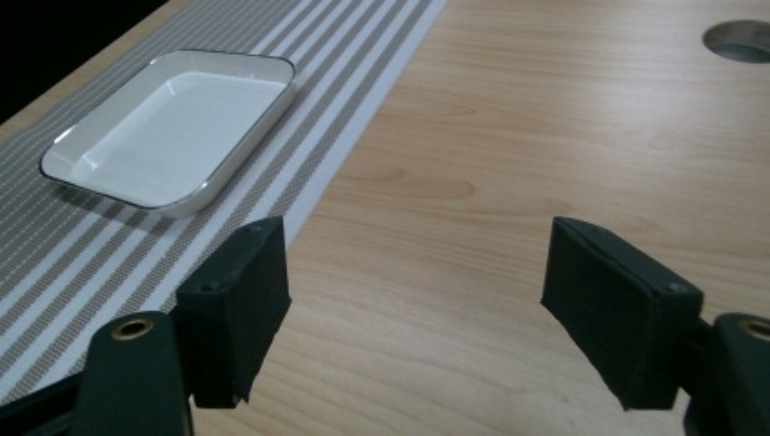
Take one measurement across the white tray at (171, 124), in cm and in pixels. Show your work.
True span ≈ 15.5 cm
Edges: (103, 194), (272, 57)
Span in pixels = √((272 - 103)² + (194 - 57)²) = 218 px
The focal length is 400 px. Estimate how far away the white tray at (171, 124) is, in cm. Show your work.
Depth = focal length × true span / span in pixels = 400 × 15.5 / 218 = 28.4 cm
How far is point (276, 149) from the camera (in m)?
0.264
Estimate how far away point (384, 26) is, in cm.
33.7
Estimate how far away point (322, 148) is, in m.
0.257
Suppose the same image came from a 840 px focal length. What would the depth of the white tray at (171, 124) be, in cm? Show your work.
Depth = focal length × true span / span in pixels = 840 × 15.5 / 218 = 59.7 cm
